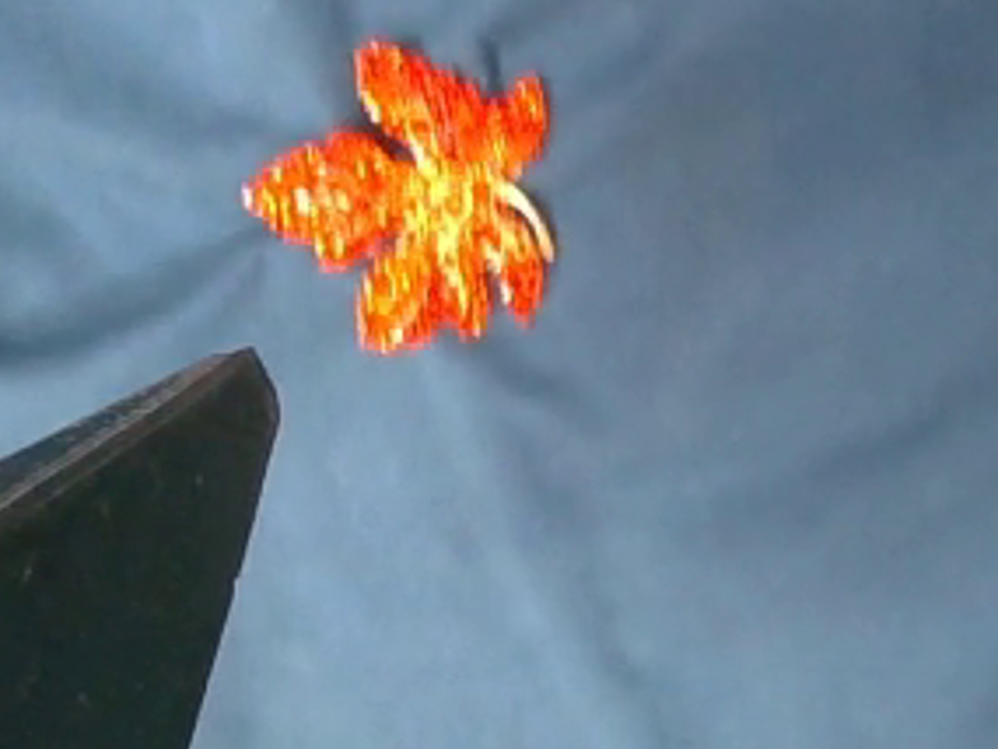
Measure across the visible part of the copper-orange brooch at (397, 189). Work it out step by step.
Actual size ≈ 4.7 cm
Endpoints: (394, 46), (402, 347)
Size in the image = √((402 - 394)² + (347 - 46)²) = 301 px
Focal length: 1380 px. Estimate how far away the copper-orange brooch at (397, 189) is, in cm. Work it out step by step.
Distance = focal length · actual size / size in the image = 1380 · 4.7 / 301 = 21.5 cm
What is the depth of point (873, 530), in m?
0.209
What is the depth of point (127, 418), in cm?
11.9
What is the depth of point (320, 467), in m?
0.222
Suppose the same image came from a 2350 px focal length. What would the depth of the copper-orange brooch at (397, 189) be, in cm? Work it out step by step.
Distance = focal length · actual size / size in the image = 2350 · 4.7 / 301 = 36.7 cm
